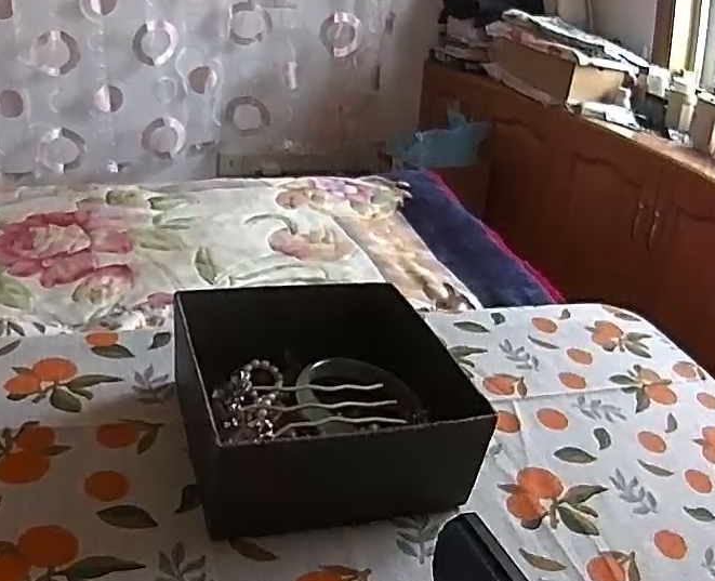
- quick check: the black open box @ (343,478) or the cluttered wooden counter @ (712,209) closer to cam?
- Looks like the black open box.
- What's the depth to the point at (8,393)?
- It's 32.9 centimeters away.
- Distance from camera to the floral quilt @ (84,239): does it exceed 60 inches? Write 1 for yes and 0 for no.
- 0
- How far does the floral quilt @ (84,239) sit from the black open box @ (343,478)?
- approx 99.9 centimeters
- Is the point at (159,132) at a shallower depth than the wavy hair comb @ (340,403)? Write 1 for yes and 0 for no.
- 0
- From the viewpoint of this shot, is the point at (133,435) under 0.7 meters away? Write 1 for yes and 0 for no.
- 1
